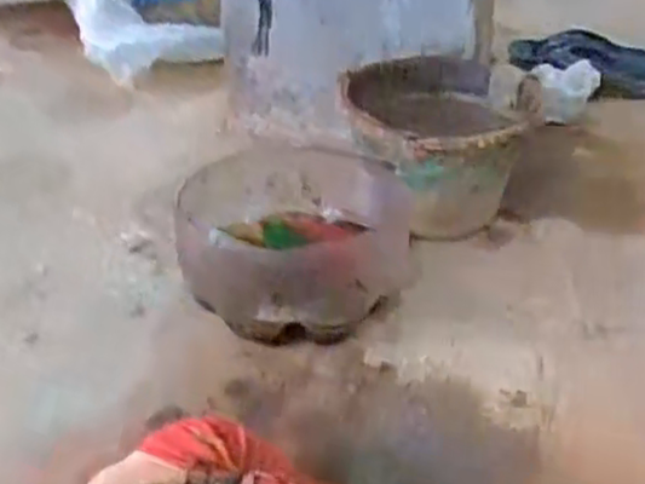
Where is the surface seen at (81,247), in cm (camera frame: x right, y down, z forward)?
(-29.6, 0.7, 106.7)

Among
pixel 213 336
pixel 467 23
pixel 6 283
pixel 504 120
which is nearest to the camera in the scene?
pixel 213 336

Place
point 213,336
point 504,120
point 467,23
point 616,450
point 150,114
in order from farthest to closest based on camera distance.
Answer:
point 150,114
point 467,23
point 504,120
point 213,336
point 616,450

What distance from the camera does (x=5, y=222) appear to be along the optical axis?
3.616ft

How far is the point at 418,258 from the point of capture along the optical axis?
1033mm

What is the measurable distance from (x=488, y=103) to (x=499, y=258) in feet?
0.701

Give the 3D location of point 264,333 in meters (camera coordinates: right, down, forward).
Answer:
(-0.059, 0.093, 0.886)

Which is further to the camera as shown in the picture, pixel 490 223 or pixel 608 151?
pixel 608 151

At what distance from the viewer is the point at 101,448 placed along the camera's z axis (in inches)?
30.47

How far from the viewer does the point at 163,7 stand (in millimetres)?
1617

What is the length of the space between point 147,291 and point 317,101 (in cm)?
50.1

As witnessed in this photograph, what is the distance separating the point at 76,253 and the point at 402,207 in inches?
15.63

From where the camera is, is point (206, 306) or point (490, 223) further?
point (490, 223)

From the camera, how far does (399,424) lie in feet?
2.707

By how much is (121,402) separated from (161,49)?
832 millimetres

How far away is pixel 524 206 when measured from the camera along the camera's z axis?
107.7 centimetres

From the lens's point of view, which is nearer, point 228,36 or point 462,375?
point 462,375

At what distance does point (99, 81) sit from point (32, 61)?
0.511 feet

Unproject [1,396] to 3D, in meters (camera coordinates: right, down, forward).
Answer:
(-0.312, 0.150, 0.843)

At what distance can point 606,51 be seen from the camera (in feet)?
4.723

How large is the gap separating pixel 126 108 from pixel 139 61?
5.95 inches

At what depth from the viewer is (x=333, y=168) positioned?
1006 millimetres

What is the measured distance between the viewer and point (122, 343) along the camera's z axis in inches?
36.06
